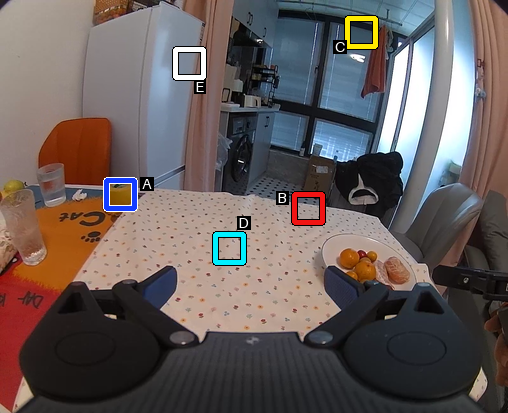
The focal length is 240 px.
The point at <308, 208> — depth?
approximately 66.7cm
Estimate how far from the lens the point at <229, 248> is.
approximately 44.0cm
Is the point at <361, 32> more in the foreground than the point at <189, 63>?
no
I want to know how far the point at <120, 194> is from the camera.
approximately 50.0cm
